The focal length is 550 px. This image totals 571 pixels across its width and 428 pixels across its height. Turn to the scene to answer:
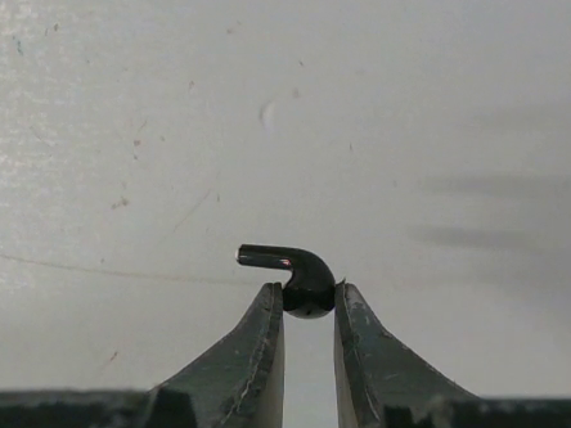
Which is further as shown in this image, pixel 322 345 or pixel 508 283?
pixel 322 345

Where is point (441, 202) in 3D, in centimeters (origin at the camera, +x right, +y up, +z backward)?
(5.3, 0.4, -18.4)

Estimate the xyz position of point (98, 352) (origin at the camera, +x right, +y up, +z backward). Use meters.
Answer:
(-0.082, -0.061, -0.246)

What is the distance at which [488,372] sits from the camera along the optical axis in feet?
0.643

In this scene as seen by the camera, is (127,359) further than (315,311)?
Yes

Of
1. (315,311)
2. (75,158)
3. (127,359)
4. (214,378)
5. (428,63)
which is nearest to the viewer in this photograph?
(214,378)

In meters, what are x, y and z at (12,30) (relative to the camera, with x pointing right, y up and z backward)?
(-0.102, 0.069, -0.213)

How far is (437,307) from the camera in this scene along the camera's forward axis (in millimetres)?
195

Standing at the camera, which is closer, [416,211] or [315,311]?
[315,311]

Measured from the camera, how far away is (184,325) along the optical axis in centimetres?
22.9

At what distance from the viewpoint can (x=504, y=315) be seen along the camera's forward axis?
0.618 ft

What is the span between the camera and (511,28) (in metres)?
0.164

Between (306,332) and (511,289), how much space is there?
77mm

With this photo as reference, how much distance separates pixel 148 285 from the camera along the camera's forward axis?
8.98 inches

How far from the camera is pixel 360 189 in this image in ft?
0.626

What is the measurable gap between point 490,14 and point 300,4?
5.9 centimetres

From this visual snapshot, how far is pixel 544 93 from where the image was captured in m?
0.166

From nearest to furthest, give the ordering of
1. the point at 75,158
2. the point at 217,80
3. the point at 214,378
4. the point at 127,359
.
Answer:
1. the point at 214,378
2. the point at 217,80
3. the point at 75,158
4. the point at 127,359

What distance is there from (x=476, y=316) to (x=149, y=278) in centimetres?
12.8

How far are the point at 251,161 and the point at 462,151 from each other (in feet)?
0.239

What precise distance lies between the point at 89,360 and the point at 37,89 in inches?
4.64

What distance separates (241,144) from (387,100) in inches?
2.13

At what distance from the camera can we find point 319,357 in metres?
0.214
